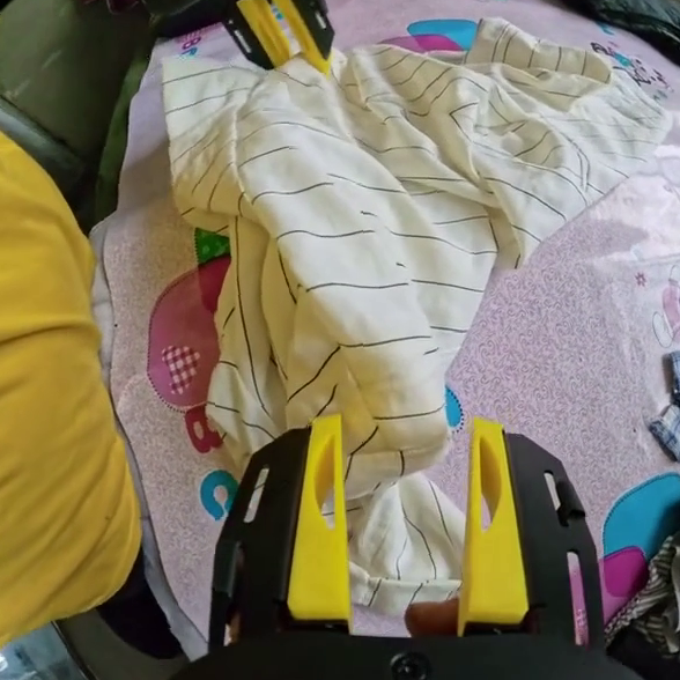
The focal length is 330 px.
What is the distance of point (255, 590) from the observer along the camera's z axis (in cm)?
5.5

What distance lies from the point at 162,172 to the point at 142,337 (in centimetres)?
18.2

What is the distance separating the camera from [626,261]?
0.221 metres

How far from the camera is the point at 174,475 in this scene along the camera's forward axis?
9.69 inches

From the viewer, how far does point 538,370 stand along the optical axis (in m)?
0.217

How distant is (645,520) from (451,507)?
0.196 metres

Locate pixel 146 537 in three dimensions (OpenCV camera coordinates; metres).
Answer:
(-0.191, 0.166, 0.241)

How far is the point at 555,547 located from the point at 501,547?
0.047 ft

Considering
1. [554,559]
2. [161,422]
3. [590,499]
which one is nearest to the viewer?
[554,559]

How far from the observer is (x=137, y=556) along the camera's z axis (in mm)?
228

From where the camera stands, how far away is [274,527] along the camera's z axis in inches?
2.77

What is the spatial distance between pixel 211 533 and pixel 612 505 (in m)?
0.346

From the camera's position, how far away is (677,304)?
0.204 meters

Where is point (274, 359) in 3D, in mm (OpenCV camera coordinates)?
(-42, 11, 209)

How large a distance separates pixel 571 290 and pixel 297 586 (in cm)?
27.8

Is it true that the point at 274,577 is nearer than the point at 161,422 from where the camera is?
Yes

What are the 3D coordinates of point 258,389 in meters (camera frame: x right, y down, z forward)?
(-0.054, 0.030, 0.212)

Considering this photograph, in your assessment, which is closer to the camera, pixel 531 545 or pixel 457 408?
pixel 531 545

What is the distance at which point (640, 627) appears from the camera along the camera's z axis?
0.411ft

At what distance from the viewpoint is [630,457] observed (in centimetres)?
18.6

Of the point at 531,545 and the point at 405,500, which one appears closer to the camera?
the point at 531,545

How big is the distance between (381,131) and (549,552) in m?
0.313

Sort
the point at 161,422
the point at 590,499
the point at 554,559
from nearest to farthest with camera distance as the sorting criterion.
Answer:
1. the point at 554,559
2. the point at 590,499
3. the point at 161,422
